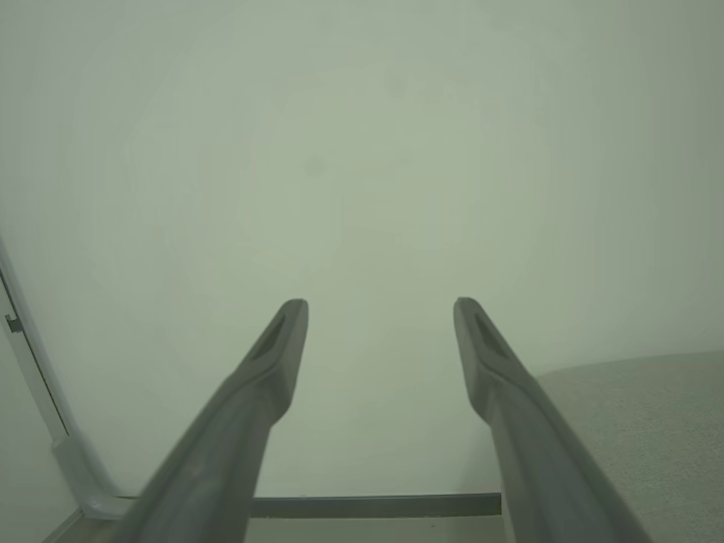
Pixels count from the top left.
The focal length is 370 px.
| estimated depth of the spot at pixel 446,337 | 55.6 cm |
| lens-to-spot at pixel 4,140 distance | 64.3 cm |
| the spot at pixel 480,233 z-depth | 51.1 cm |
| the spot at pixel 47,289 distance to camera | 70.0 cm |
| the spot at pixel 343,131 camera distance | 52.2 cm |
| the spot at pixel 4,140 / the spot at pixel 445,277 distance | 76.1 cm |
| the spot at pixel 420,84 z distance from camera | 48.6 cm |
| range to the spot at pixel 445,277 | 53.6 cm |
